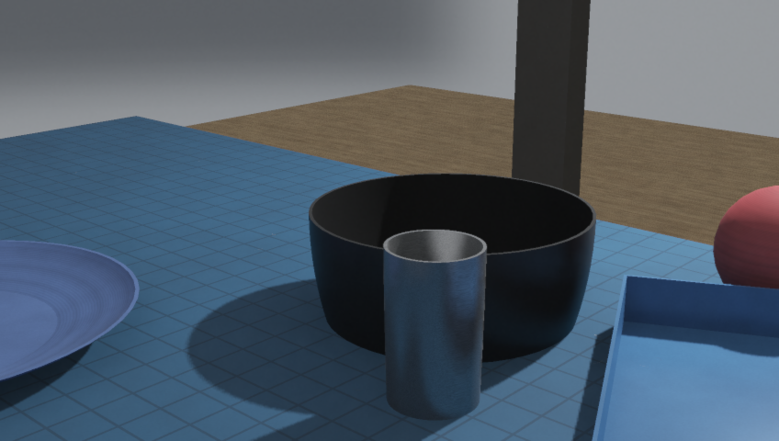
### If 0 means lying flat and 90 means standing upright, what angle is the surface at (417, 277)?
About 90°.

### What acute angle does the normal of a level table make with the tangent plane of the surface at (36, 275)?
About 72°.

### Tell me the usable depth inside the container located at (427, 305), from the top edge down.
About 6 cm.

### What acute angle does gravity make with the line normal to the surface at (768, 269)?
About 90°.

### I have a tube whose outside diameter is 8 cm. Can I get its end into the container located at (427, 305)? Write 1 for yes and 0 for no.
0

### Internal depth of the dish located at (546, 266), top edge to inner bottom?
About 5 cm.

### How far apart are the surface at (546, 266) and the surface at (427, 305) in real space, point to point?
About 8 cm.

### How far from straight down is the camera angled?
About 73°.

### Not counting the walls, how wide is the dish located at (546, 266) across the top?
About 14 cm.

